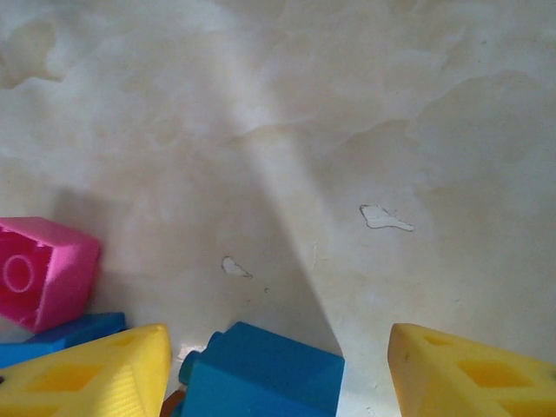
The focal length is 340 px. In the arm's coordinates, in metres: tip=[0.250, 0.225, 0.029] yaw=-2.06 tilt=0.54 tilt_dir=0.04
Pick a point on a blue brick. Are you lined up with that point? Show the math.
Blue brick: at (261, 373)
Where the gripper would land: (298, 318)
Offset right in the image ~ -0.004 m
Offset up in the image ~ -0.008 m
Image right, in the arm's axes = (cos(yaw), sin(yaw)) = (cos(-2.06), sin(-2.06)) = (-0.470, -0.883)
Image up, in the arm's axes = (-sin(yaw), cos(yaw)) = (0.883, -0.470)
Move = offset right * image right + offset up * image up = -0.004 * (-0.470, -0.883) + (-0.008) * (0.883, -0.470) = (-0.005, 0.007) m
New position = tip + move = (0.250, 0.225) + (-0.005, 0.007) = (0.245, 0.232) m
Distance to move = sqrt((-0.005)**2 + 0.007**2) = 0.009 m
Lined up (within 0.02 m)? 0.009 < 0.02, so yes
